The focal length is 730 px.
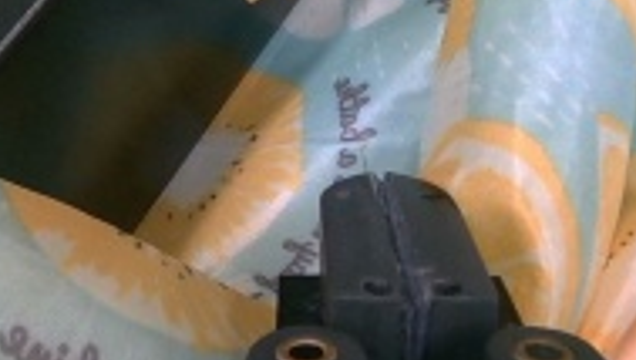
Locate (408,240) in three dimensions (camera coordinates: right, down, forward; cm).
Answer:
(1.0, 0.7, 8.2)

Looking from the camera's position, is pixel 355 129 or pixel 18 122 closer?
pixel 18 122

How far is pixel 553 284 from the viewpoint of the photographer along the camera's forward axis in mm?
83

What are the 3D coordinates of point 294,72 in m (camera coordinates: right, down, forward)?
(-0.004, -0.020, 0.138)

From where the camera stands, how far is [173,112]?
0.12 m

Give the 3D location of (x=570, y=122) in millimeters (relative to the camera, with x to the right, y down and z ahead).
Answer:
(30, -7, 87)

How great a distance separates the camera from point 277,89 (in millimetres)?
136

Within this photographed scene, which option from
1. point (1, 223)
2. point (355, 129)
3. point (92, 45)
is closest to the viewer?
point (1, 223)

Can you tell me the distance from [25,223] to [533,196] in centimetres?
5.5

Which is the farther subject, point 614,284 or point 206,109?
point 206,109

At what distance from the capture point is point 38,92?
0.09 meters

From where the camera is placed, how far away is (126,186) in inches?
4.64

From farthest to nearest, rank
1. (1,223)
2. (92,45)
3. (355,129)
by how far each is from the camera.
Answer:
(355,129) → (92,45) → (1,223)

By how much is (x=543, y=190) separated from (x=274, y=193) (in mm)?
51

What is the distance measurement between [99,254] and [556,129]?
54 mm

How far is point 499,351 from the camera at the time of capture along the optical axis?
0.07 meters

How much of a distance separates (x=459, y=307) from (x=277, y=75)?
0.250 ft

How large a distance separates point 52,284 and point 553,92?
6.1cm

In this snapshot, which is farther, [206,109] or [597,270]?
[206,109]

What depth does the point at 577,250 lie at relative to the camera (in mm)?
84

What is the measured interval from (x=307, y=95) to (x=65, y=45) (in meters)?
0.05

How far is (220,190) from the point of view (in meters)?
0.13

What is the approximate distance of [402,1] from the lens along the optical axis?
0.14 metres
